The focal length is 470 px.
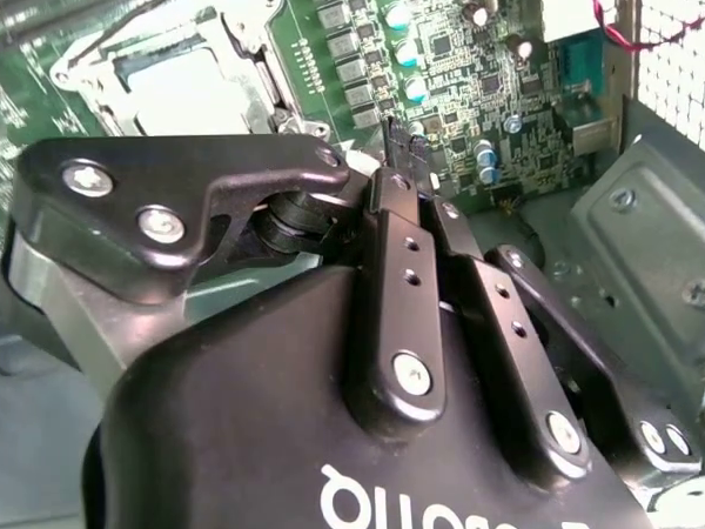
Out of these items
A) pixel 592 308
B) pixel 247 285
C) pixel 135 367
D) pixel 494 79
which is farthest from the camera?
pixel 247 285

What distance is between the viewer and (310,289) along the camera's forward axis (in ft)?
0.279

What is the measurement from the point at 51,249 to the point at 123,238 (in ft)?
0.041

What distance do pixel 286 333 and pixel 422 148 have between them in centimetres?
10.8

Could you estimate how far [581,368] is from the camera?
0.349ft

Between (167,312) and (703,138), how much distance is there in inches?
5.64

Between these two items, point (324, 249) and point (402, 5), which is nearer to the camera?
point (324, 249)

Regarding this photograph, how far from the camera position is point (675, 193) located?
5.32 inches

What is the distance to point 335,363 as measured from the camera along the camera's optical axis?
0.074 metres

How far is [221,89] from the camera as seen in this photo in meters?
0.188

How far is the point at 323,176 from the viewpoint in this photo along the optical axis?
0.371ft

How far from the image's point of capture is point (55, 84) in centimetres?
19.3

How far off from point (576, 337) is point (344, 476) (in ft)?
0.239

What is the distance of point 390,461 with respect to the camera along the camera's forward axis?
2.53 inches

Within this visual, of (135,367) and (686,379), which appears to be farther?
(686,379)

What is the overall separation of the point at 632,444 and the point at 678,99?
103 millimetres

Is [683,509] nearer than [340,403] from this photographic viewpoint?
No

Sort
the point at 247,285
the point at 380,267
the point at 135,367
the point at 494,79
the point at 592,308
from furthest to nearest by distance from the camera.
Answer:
the point at 247,285 → the point at 494,79 → the point at 592,308 → the point at 380,267 → the point at 135,367

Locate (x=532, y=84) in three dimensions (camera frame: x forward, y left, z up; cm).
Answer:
(19.0, -7.5, 7.5)

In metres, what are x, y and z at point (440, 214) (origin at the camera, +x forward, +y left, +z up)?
(0.130, -0.024, 0.014)

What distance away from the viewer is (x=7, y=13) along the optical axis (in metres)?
0.174

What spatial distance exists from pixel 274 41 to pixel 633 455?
177mm

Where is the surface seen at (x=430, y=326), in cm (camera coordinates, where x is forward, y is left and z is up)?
(8.1, -1.4, -1.1)
